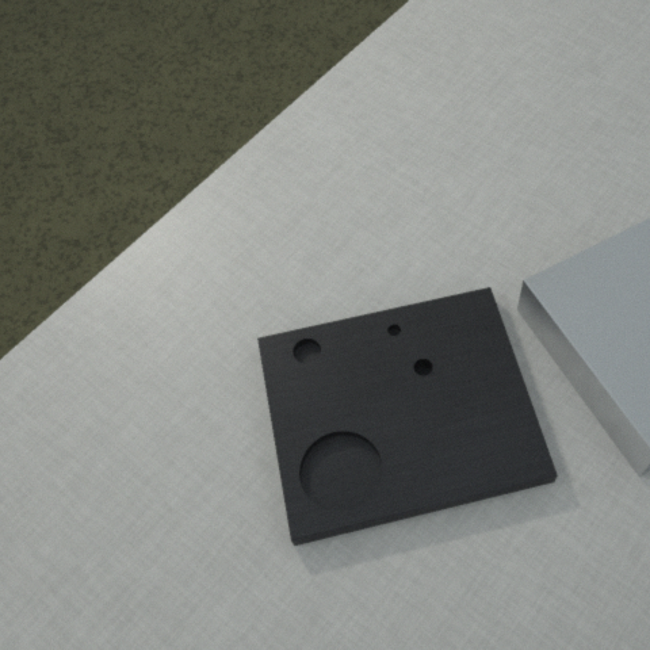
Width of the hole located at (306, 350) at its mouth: 14 mm
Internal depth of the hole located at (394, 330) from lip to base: 4 mm
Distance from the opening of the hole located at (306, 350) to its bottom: 5 mm
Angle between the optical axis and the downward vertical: 30°
